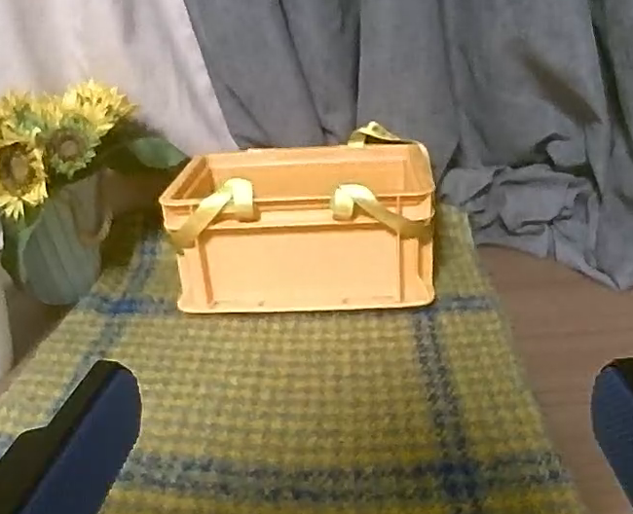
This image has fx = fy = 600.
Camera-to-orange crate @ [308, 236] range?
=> Close to 0.639m.
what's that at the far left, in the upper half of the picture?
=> it's a bunch of sunflowers in a pale vase.
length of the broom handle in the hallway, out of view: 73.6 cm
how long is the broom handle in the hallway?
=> the broom handle is 73.6 cm long.
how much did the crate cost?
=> can't tell from a photo
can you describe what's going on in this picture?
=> an orange plastic crate with shiny yellow-green straps sits on a yellow and blue plaid cloth. there's a vase of sunflowers off to the left and grey and pale curtains hang behind. two dark blue gripper fingers poke in at the bottom corners.
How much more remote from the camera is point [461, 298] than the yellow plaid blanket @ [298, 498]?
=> 0.250m farther.
